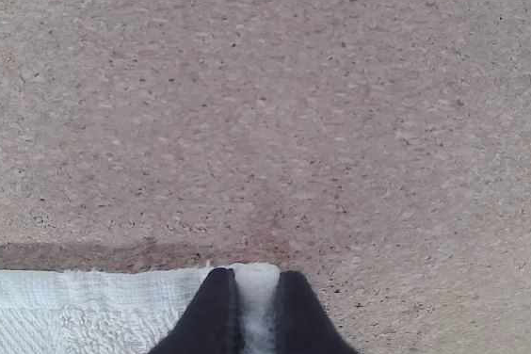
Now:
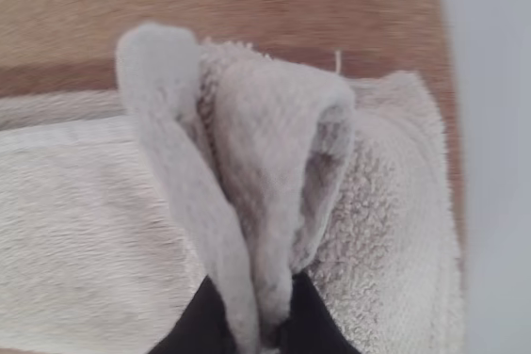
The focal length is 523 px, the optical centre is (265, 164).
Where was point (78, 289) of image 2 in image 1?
out of view
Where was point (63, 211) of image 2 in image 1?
out of view
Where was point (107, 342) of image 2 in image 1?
out of view
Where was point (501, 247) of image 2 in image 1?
out of view
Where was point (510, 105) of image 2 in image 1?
out of view
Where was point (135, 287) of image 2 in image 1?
out of view
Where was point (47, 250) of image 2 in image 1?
out of view
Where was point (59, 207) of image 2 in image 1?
out of view
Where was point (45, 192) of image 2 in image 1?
out of view
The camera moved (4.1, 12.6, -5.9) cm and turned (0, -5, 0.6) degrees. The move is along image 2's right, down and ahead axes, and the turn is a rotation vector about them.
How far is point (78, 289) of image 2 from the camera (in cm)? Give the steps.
Match in image 1: out of view, so can't triangulate
Depth by eye ≈ 15.8 cm
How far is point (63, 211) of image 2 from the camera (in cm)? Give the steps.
Match in image 1: out of view, so can't triangulate
Depth by eye ≈ 15.7 cm
